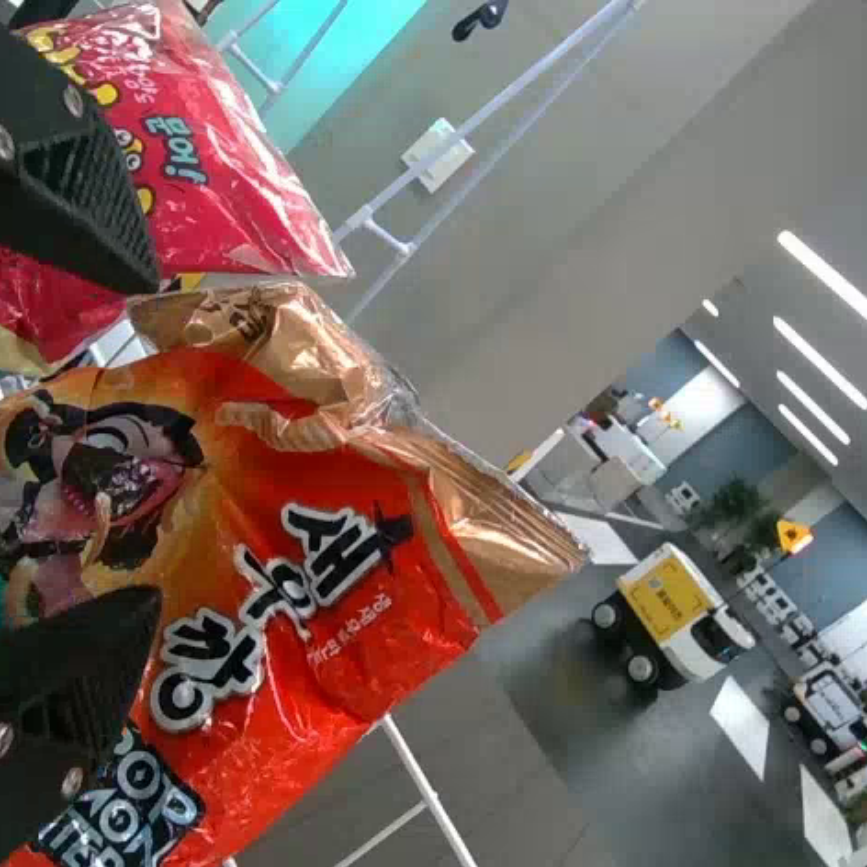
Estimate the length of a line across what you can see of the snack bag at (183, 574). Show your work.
Physical size ≈ 12.3 cm
Edge pixels: (41, 385), (327, 767)
Size in pixels = √((327 - 41)² + (767 - 385)²) = 477 px
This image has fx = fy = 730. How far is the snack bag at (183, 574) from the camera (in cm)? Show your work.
Distance from the camera = focal length · physical size / size in pixels = 730 · 12.3 / 477 = 18.8 cm
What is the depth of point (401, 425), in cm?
18.9
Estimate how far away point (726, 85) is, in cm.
120.9
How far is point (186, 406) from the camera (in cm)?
19.0
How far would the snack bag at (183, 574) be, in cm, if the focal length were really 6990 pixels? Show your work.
Distance from the camera = focal length · physical size / size in pixels = 6990 · 12.3 / 477 = 180.2 cm
